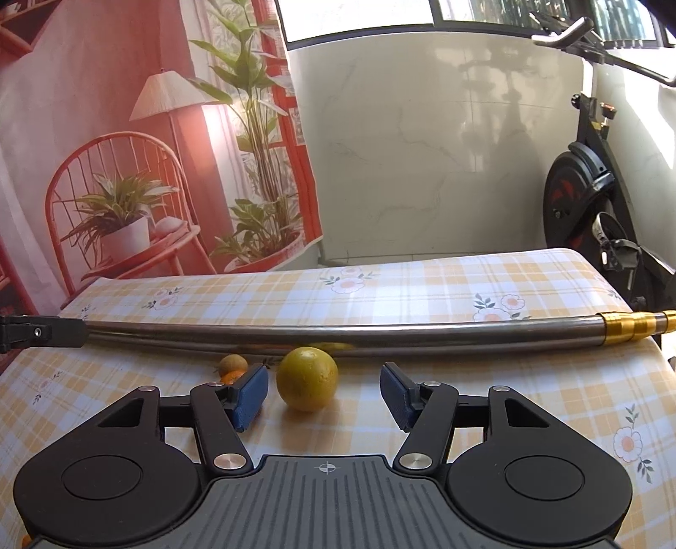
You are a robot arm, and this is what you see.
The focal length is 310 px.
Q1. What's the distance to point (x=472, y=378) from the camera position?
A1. 21.9 centimetres

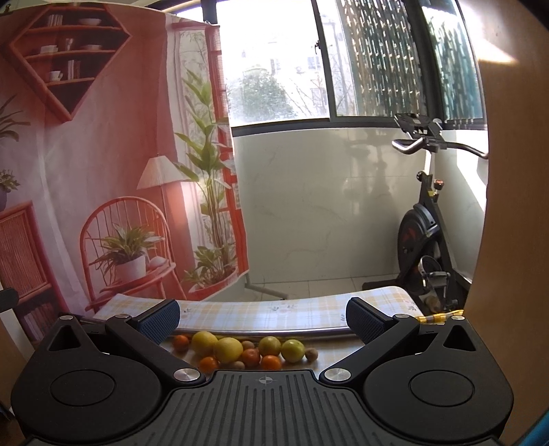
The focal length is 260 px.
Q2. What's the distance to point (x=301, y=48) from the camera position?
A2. 128.8 centimetres

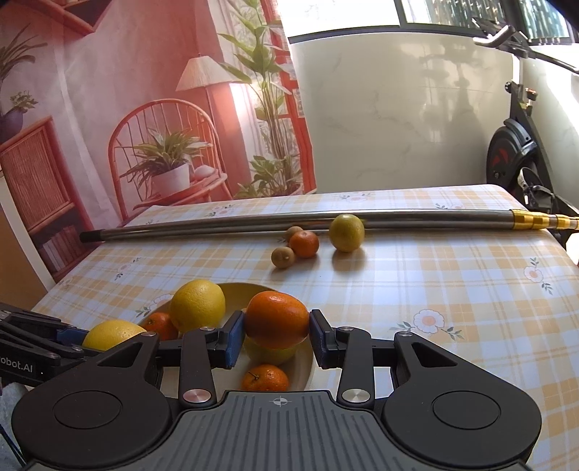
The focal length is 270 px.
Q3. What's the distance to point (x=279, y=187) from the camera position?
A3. 117.0 centimetres

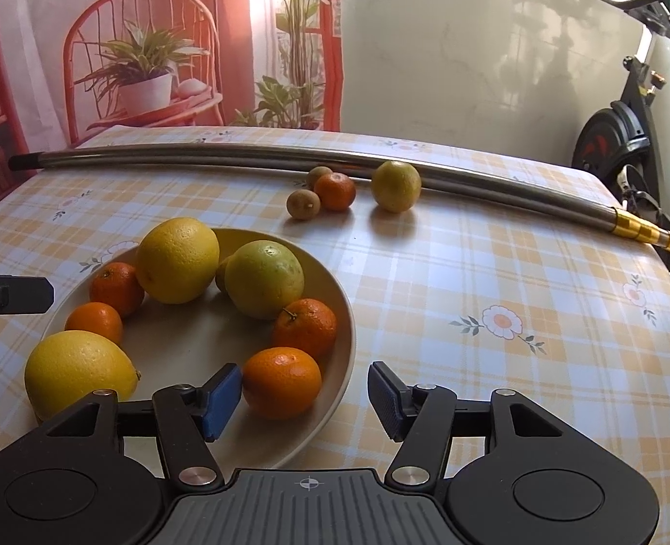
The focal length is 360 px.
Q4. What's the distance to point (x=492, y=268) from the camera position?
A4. 27.2 centimetres

